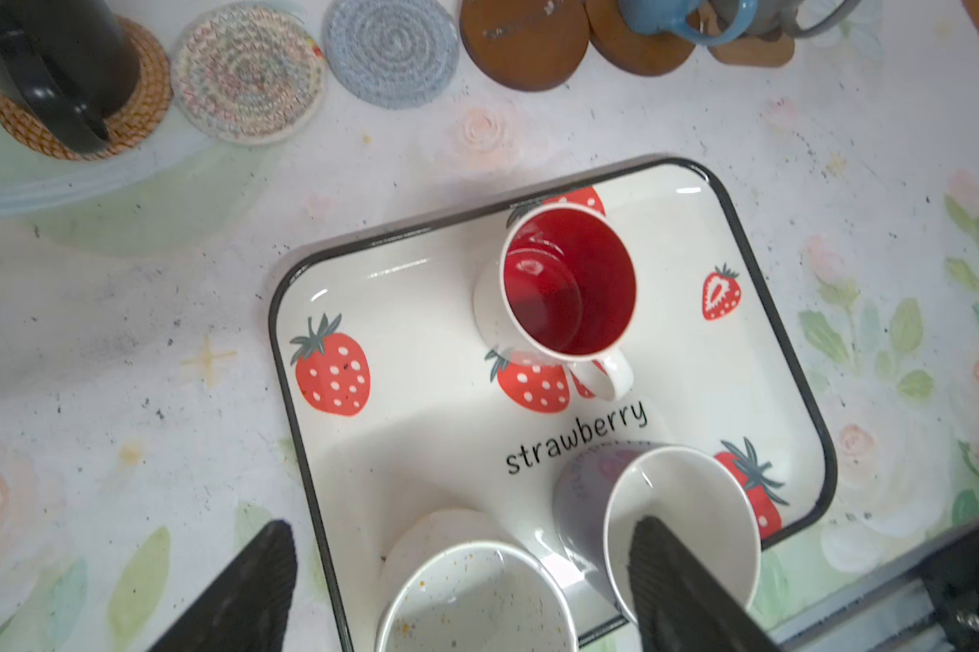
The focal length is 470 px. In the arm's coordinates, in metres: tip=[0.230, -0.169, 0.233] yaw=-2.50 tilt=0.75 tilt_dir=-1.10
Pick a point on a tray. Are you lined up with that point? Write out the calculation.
Tray: at (779, 345)
Spot straight below the gripper: (405, 463)
Offset right in the image ≈ 0.282 m
Offset up in the image ≈ 0.075 m
Image right, in the arm's axes = (cos(yaw), sin(yaw)) = (cos(-2.50), sin(-2.50)) = (-0.801, -0.598)
Image up, in the arm's axes = (-sin(yaw), cos(yaw)) = (0.598, -0.801)
Move = offset right × image right + offset up × image up = 0.282 × (-0.801, -0.598) + 0.075 × (0.598, -0.801) = (-0.181, -0.229) m
Target = tip + move = (0.230, -0.169) + (-0.181, -0.229) = (0.049, -0.398) m
Distance to move = √((-0.181)² + (-0.229)²) = 0.292 m
Lined up (within 0.02 m)? 0.292 ≥ 0.02, so no
